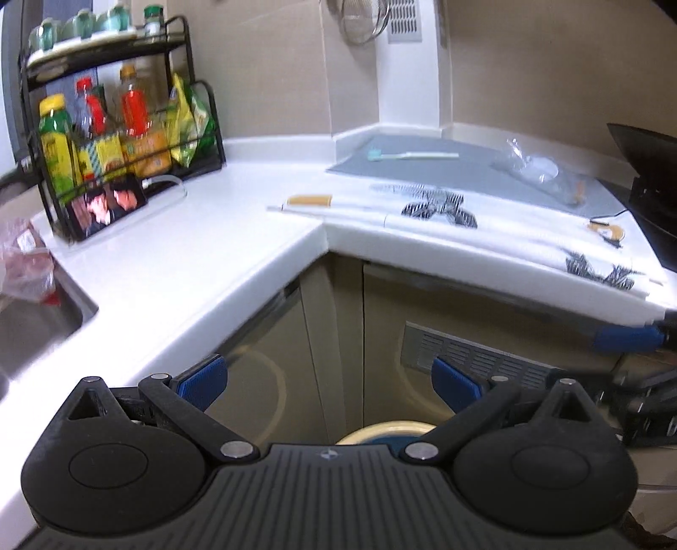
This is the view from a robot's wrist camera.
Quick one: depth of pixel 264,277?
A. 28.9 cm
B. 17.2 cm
A.
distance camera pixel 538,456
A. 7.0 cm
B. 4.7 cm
B.
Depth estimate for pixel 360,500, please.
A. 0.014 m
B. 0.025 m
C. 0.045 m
C.
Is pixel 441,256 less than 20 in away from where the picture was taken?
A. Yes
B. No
A.
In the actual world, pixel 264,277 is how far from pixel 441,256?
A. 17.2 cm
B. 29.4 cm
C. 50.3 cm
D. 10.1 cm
A.
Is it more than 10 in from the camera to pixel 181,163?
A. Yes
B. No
A.
